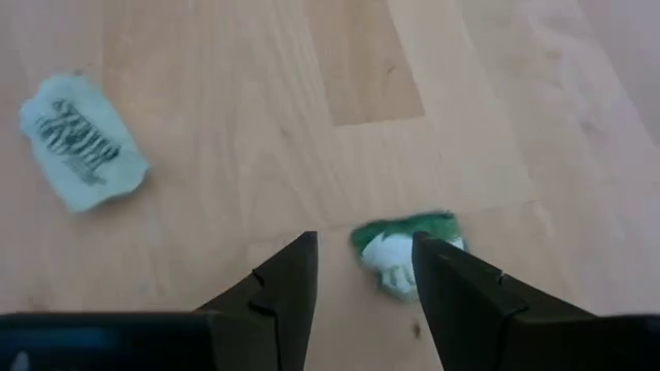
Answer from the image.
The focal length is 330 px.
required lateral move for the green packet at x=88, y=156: Left.
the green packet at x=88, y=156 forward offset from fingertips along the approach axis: 2.5 centimetres.
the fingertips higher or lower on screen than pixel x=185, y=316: Higher.
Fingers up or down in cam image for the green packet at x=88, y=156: Up.
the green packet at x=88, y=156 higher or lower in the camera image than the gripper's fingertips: Higher.
